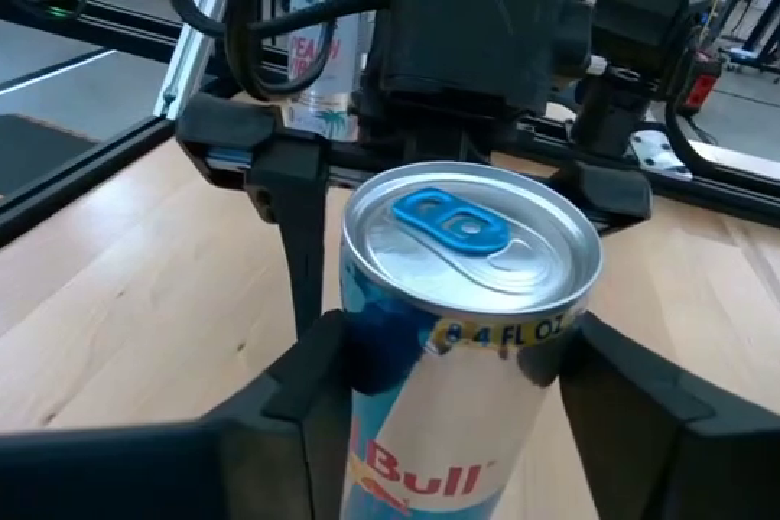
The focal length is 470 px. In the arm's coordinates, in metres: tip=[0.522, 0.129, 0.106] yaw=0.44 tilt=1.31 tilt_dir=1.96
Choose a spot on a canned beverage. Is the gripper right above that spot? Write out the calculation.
Canned beverage: at (473, 257)
Going straight down, the gripper lands at: (451, 338)
Offset right in the image ≈ -0.004 m
Offset up in the image ≈ -0.008 m, ignoring height (the point only appears above the landing spot because of the viewpoint)
Image right, in the arm's axes = (cos(yaw), sin(yaw)) = (cos(0.44), sin(0.44)) = (0.905, 0.426)
Image up, in the arm's axes = (-sin(yaw), cos(yaw)) = (-0.426, 0.905)
Move = offset right * image right + offset up * image up = -0.004 * (0.905, 0.426) + (-0.008) * (-0.426, 0.905) = (0.000, -0.009) m
New position = tip + move = (0.522, 0.129) + (0.000, -0.009) = (0.522, 0.120) m
Distance to move = sqrt(0.000^2 + (-0.009)^2) = 0.009 m
Lined up (within 0.02 m)? 0.009 < 0.02, so yes
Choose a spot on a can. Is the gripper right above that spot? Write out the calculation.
Can: at (318, 114)
Going straight down, the gripper lands at: (451, 338)
Offset right in the image ≈ -0.070 m
Offset up in the image ≈ 0.287 m
Image right, in the arm's axes = (cos(yaw), sin(yaw)) = (cos(0.44), sin(0.44)) = (0.905, 0.426)
Image up, in the arm's axes = (-sin(yaw), cos(yaw)) = (-0.426, 0.905)
Move = offset right * image right + offset up * image up = -0.070 * (0.905, 0.426) + 0.287 * (-0.426, 0.905) = (-0.186, 0.230) m
New position = tip + move = (0.522, 0.129) + (-0.186, 0.230) = (0.336, 0.359) m
Distance to move = sqrt((-0.186)^2 + 0.230^2) = 0.296 m
Lined up (within 0.02 m)? 0.296 >= 0.02, so no
